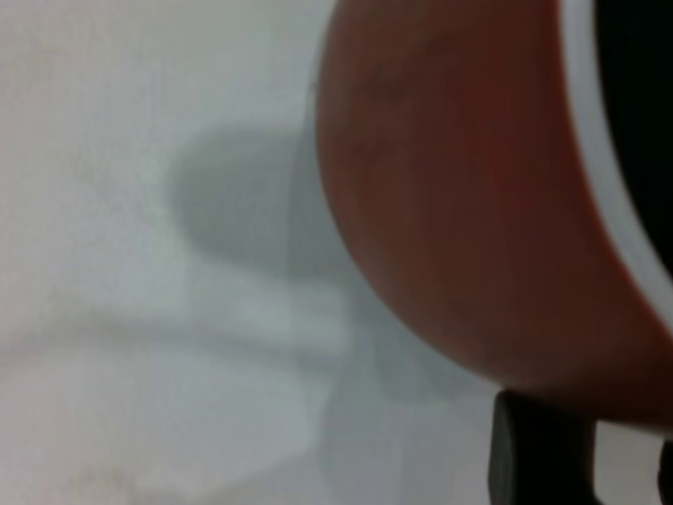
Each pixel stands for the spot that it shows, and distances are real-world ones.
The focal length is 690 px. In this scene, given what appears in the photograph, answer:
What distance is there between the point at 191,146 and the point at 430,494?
3.89 inches

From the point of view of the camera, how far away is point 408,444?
162 mm

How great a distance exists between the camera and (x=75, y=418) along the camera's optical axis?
0.485 ft

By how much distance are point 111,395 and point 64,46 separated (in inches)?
2.92

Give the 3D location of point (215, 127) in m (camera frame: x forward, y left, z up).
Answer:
(0.149, 0.026, 0.027)

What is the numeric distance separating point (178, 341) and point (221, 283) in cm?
1.6

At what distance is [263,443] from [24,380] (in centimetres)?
5.3

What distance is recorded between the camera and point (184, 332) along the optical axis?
0.152 metres

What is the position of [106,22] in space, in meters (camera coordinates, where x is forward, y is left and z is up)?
(0.144, 0.048, 0.048)

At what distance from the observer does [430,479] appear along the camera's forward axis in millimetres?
165

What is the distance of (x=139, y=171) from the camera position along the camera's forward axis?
0.483 feet

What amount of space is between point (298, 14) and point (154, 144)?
42 millimetres

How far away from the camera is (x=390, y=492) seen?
0.164m

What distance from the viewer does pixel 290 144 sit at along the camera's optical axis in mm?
153

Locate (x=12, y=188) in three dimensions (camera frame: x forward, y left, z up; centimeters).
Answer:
(14.3, 6.7, 1.3)

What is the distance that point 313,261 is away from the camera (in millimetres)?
155

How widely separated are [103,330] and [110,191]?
0.098ft

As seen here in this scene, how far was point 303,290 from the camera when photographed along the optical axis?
155 millimetres
